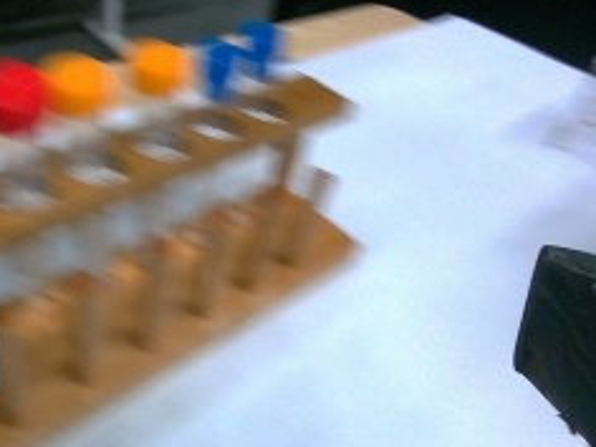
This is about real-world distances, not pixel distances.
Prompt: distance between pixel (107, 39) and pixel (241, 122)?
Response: 1.714 meters or so.

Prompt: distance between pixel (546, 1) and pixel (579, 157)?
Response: 0.769 meters or so.

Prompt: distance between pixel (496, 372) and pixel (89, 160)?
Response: 0.218 meters or so.

